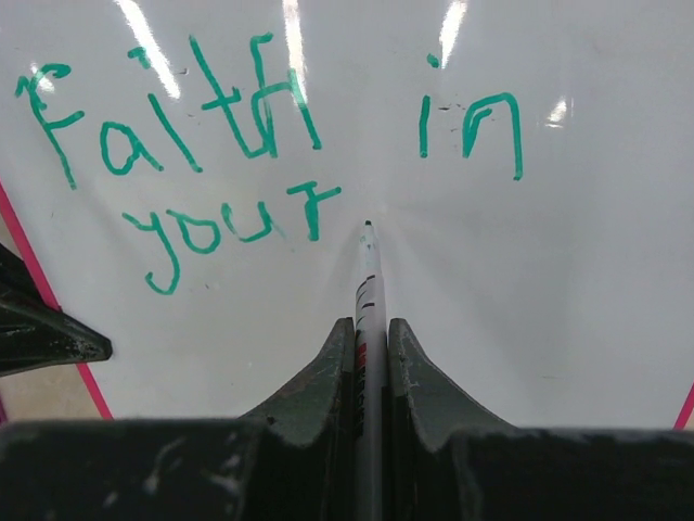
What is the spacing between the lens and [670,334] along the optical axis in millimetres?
221

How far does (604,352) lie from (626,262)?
0.06 meters

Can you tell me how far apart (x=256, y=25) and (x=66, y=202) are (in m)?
0.12

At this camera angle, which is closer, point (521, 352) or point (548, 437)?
point (548, 437)

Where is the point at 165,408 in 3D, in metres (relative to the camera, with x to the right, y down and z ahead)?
(-0.106, 0.087, 0.285)

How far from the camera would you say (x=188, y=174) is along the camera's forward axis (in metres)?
0.21

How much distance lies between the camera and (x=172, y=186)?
8.30 inches

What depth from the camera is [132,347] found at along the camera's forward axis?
263 mm

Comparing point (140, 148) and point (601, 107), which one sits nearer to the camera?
point (601, 107)

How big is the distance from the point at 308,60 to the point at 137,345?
17.7 centimetres

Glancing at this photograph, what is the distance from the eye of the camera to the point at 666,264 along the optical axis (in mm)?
202

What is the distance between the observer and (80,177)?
0.21m

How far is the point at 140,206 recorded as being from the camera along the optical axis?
0.22 meters

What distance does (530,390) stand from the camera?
25.0 centimetres

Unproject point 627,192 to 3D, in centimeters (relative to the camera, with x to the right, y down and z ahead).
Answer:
(11.8, -2.9, 18.7)

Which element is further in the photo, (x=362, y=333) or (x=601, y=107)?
(x=601, y=107)

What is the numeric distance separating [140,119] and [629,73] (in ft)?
0.63
